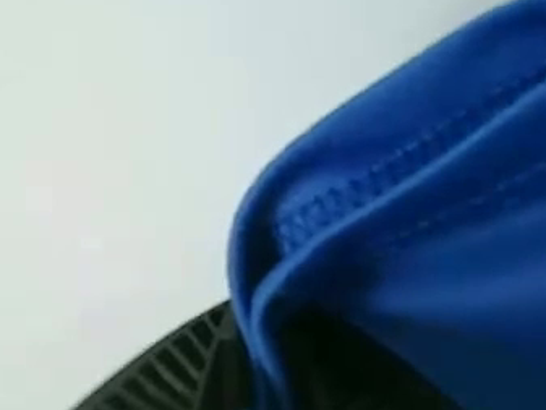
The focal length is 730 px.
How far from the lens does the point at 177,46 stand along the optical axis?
0.257 meters

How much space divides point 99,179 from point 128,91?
46mm

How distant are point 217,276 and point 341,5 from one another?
0.149 meters

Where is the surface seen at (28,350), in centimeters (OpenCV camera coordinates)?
(-12.3, 7.4, 37.9)

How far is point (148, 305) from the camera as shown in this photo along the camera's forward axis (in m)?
0.359

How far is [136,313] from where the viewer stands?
36.3 centimetres

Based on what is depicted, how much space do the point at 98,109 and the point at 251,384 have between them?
175mm

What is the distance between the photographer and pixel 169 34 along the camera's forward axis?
0.831ft

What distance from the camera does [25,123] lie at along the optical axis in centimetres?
27.7

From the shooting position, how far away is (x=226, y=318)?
127 millimetres

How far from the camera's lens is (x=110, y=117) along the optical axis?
27.7 cm

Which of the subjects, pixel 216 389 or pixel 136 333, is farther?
pixel 136 333

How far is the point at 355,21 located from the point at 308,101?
0.122 ft

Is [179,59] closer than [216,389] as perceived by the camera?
No

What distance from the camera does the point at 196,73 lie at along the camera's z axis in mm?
265

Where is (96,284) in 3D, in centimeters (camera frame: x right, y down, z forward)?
(-8.2, 3.7, 34.6)

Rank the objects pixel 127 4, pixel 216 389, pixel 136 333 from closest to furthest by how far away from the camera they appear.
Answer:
pixel 216 389 < pixel 127 4 < pixel 136 333

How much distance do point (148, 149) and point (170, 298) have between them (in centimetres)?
9.4

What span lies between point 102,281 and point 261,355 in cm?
23.7

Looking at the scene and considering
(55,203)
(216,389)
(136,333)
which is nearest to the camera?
(216,389)

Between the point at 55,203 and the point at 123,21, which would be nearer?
the point at 123,21

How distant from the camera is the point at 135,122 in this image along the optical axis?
0.280 meters

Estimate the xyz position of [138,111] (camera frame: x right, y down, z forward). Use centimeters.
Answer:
(-5.0, -3.5, 27.6)
